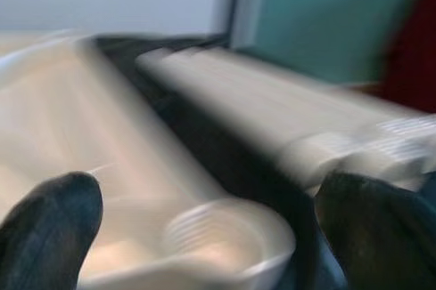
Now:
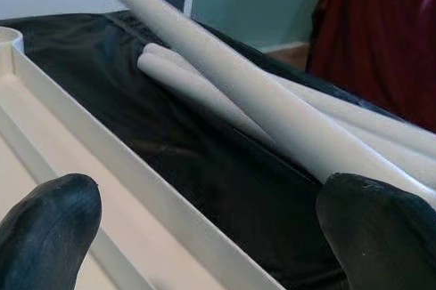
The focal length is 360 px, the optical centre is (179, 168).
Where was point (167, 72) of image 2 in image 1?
[201, 67]
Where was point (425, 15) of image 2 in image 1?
out of view
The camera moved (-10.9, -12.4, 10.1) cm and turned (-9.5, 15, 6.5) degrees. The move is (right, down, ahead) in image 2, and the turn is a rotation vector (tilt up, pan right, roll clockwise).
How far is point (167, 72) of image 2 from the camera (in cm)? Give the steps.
In image 1: (201, 67)
Lens distortion: small
With the camera's turn undone = (201, 67) rotated by (9.5, -15, -6.5) degrees = (88, -1)
Parallax in x = 88 - 167 = -79 px
Pixels from centre = 88 - 179 = -91 px
Depth = (focal length * move right - pixels from centre * move ahead) / parallax = (360 * (-10.9) - (-91) * 10.1) / (-79) = (-3924 - (-919.1)) / (-79) = -3004.9 / (-79) = 38.0 cm
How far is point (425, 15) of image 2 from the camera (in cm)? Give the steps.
In image 1: out of view, so can't triangulate
Depth ~ 94.4 cm
